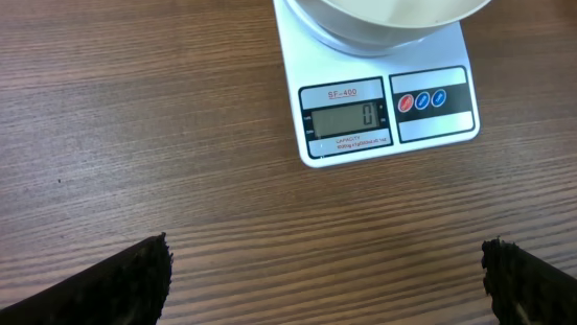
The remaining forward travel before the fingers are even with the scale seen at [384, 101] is 183 mm.
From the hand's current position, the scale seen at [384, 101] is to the right.
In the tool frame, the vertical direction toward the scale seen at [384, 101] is down.
